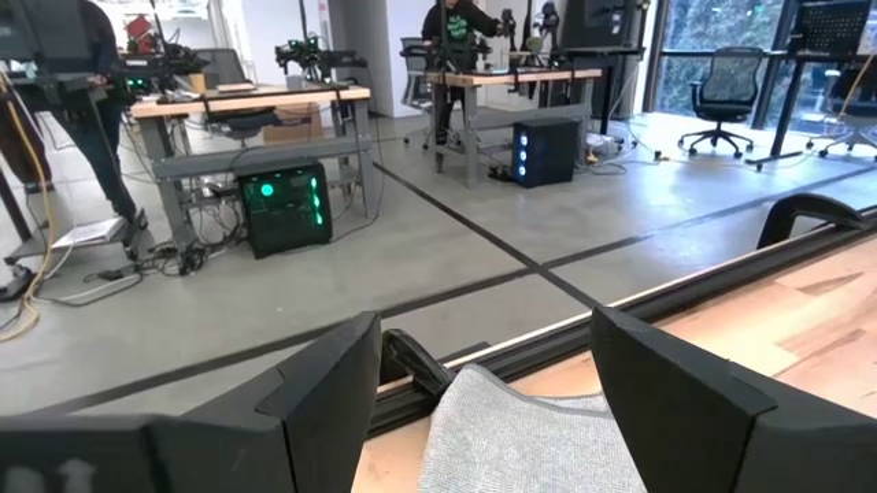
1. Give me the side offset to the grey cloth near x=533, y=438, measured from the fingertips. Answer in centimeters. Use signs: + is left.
-4.7
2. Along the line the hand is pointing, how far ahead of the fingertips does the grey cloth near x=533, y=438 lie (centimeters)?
12.9
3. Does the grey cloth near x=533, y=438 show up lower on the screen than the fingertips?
yes
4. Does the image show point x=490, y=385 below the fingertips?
yes
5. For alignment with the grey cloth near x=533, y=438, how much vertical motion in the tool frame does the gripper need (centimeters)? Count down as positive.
15.5
